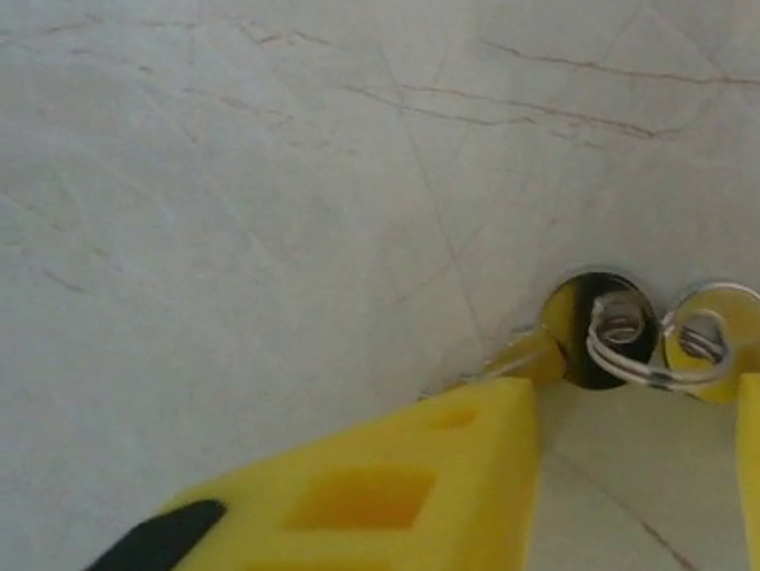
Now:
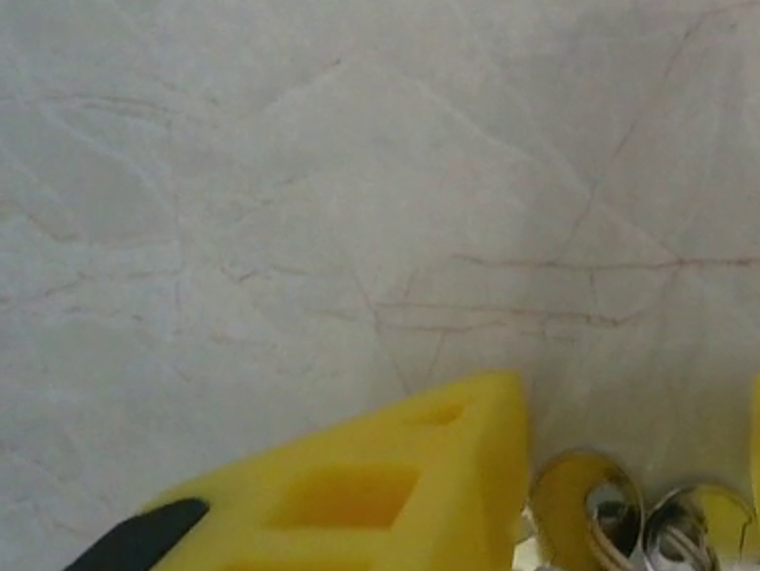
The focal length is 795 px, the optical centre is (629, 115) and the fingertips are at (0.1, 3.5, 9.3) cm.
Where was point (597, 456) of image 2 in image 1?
[618, 271]
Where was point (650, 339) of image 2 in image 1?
[684, 156]
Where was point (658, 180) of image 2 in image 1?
out of view
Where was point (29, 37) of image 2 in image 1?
out of view
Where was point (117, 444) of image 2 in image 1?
[116, 199]
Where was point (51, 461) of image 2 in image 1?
[45, 207]
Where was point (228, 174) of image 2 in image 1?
out of view
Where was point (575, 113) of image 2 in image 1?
out of view
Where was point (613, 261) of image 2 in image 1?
[656, 70]
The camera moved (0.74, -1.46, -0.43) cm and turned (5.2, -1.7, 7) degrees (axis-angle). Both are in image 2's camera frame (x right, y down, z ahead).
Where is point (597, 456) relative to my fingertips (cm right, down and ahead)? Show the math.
Match in image 1: (618, 271)
Lens distortion: small
With the camera's turn undone = (618, 271) rotated by (-5.2, 1.7, -7) degrees = (666, 346)
Shift in y = 346 − 456 = -110 px
Pixels from centre = 346 − 115 = 231 px
Depth = (focal length × move down − pixels from centre × move ahead) / shift = (795 × (-1.46) − 231 × (-0.43)) / (-110) = (-1160.7 − (-99.33)) / (-110) = -1061.37 / (-110) = 9.6 cm
Right of the camera = (x − centre x) × depth / focal length = (597 − 629) × 9.6 / 795 = -0.4 cm
Down from the camera = (y − centre y) × depth / focal length = (456 − 115) × 9.6 / 795 = 4.1 cm
From the fingertips = (right, down, depth) − fingertips = (-0.4, 4.1, 9.6) − (0.1, 3.5, 9.3) = (-0.5, 0.6, 0.3) cm
Between the fingers? yes
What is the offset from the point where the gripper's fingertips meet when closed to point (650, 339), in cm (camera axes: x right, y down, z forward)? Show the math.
Match in image 1: (684, 156)
Lens distortion: small
With the camera's turn undone = (684, 156) rotated by (-5.2, 1.7, -7) degrees = (717, 220)
Shift in y = 220 − 339 = -119 px
Pixels from centre = 220 − 115 = 105 px
Depth = (focal length × move down − pixels from centre × move ahead) / shift = (795 × (-1.46) − 105 × (-0.43)) / (-119) = (-1160.7 − (-45.15)) / (-119) = -1115.55 / (-119) = 9.4 cm
Right of the camera = (x − centre x) × depth / focal length = (650 − 629) × 9.4 / 795 = 0.2 cm
Down from the camera = (y − centre y) × depth / focal length = (339 − 115) × 9.4 / 795 = 2.6 cm
From the fingertips = (right, down, depth) − fingertips = (0.2, 2.6, 9.4) − (0.1, 3.5, 9.3) = (0.1, -0.9, 0.1) cm
Between the fingers? yes
